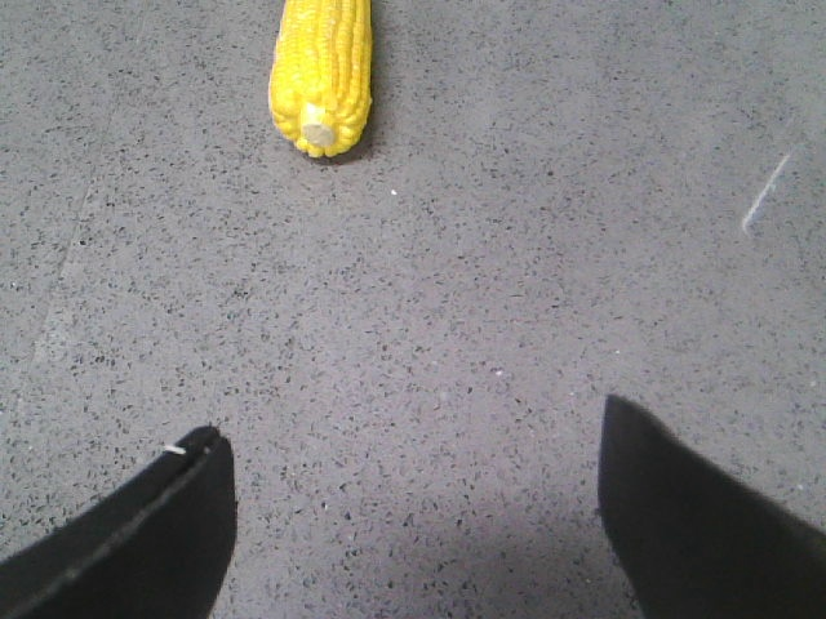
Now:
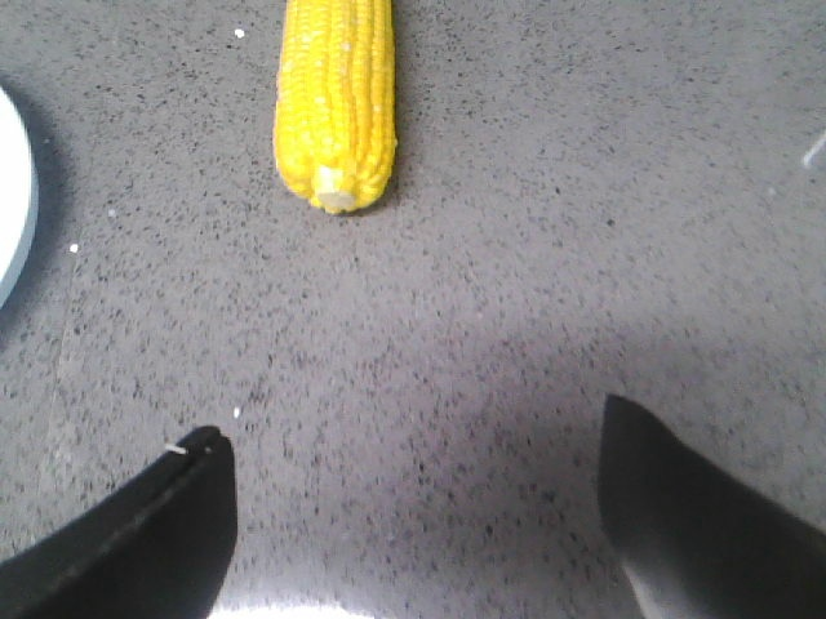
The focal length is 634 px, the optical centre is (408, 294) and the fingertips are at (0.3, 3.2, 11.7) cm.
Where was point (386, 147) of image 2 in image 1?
[362, 97]
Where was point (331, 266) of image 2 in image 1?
[311, 199]
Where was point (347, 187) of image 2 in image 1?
[328, 123]
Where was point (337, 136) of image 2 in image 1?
[322, 76]
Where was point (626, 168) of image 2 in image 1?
[563, 136]
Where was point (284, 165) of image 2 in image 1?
[276, 101]
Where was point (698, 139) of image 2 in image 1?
[622, 118]
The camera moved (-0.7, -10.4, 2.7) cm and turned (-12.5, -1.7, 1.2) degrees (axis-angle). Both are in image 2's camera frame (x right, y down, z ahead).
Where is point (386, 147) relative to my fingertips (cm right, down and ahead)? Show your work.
Same point in image 1: (362, 97)
Lens distortion: small
Corrected for the turn = (362, 97) rotated by (12.5, 1.7, -1.2) degrees = (371, -67)
Shift in y = -67 - 147 = -214 px
Pixels from centre = -67 - 294 = -361 px
Depth = (focal length · move down - pixels from centre · move ahead) / shift = (634 · (-10.4) - (-361) · 2.7) / (-214) = (-6593.6 - (-974.7)) / (-214) = -5618.9 / (-214) = 26.3 cm
Right of the camera = (x - centre x) · depth / focal length = (386 - 408) · 26.3 / 634 = -0.9 cm
Down from the camera = (y - centre y) · depth / focal length = (147 - 294) · 26.3 / 634 = -6.1 cm
Offset = (right, down, depth) - fingertips = (-0.9, -6.1, 26.3) - (0.3, 3.2, 11.7) = (-1.2, -9.3, 14.6) cm
Would closing now pinch that exact spot? no
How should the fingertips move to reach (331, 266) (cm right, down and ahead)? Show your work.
Same point in image 1: (311, 199)
Lens distortion: small
Corrected for the turn = (311, 199) rotated by (12.5, 1.7, -1.2) degrees = (322, 53)
Shift in y = 53 - 266 = -213 px
Pixels from centre = 53 - 294 = -241 px
Depth = (focal length · move down - pixels from centre · move ahead) / shift = (634 · (-10.4) - (-241) · 2.7) / (-213) = (-6593.6 - (-650.7)) / (-213) = -5942.9 / (-213) = 27.9 cm
Right of the camera = (x - centre x) · depth / focal length = (331 - 408) · 27.9 / 634 = -3.4 cm
Down from the camera = (y - centre y) · depth / focal length = (266 - 294) · 27.9 / 634 = -1.2 cm
Offset = (right, down, depth) - fingertips = (-3.4, -1.2, 27.9) - (0.3, 3.2, 11.7) = (-3.7, -4.4, 16.2) cm
Would closing now pinch that exact spot? no
